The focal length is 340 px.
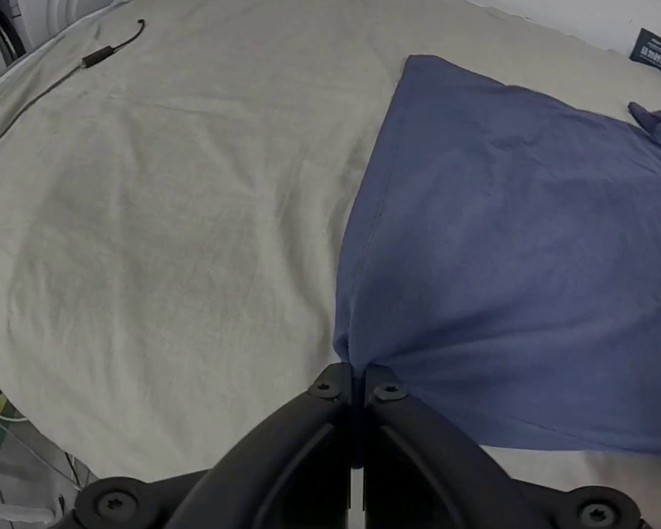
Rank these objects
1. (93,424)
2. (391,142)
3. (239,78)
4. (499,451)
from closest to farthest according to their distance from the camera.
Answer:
1. (499,451)
2. (93,424)
3. (391,142)
4. (239,78)

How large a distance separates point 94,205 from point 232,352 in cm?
20.7

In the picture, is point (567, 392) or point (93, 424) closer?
point (567, 392)

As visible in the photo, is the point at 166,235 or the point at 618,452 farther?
the point at 166,235

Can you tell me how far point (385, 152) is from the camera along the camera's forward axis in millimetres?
303

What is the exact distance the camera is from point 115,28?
54.0 centimetres

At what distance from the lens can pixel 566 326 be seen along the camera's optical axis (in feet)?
0.61

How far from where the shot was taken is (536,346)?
0.591ft

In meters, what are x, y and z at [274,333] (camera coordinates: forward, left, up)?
(0.232, 0.038, -0.047)

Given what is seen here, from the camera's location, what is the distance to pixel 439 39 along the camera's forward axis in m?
0.50

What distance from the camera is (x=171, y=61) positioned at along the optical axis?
16.94 inches

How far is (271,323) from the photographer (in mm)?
235

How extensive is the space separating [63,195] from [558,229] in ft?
1.53

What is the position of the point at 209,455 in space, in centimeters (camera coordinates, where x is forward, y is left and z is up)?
(19.0, 7.6, -12.1)

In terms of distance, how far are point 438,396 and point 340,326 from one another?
7.5 cm

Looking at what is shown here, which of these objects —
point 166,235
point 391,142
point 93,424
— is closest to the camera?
point 93,424

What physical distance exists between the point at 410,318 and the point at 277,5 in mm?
702

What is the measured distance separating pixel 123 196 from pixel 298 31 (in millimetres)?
404

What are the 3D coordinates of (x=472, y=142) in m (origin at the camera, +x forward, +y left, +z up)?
(0.325, -0.149, 0.126)

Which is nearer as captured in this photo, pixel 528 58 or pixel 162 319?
pixel 162 319

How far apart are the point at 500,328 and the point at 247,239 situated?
0.19 meters

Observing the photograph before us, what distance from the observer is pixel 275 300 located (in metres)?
0.24

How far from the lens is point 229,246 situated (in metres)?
0.27
